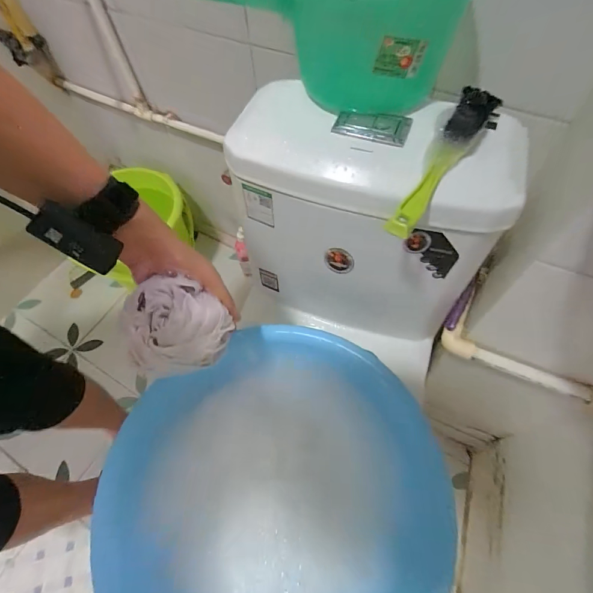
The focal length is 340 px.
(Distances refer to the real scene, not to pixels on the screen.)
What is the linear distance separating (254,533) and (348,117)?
0.505 metres

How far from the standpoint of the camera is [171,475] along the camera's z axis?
0.430m

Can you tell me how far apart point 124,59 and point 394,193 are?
0.785 meters

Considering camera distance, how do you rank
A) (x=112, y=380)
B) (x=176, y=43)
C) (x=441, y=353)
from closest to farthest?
(x=441, y=353)
(x=176, y=43)
(x=112, y=380)

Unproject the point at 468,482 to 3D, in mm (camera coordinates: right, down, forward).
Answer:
(435, 470, 866)

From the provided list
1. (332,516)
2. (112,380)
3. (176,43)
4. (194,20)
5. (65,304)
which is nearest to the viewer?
(332,516)

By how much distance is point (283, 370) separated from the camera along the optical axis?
1.517 ft

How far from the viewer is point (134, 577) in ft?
1.223

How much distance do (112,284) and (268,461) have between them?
1026 mm

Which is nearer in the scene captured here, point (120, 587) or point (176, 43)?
point (120, 587)

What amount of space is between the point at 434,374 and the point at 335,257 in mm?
315

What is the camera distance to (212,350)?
358 millimetres

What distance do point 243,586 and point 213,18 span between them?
32.95 inches

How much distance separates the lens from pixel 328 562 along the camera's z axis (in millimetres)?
394

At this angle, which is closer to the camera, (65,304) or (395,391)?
(395,391)

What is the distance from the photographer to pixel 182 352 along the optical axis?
34.6 centimetres

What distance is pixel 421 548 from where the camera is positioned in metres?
0.376

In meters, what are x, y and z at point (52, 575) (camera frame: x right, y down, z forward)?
(-0.583, 0.668, 0.819)

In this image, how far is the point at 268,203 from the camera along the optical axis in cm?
45.4

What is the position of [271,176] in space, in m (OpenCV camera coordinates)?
(-0.030, -0.144, 0.410)

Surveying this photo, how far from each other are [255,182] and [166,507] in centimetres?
41.1

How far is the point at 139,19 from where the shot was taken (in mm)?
692

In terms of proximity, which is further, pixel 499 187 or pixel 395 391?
pixel 395 391
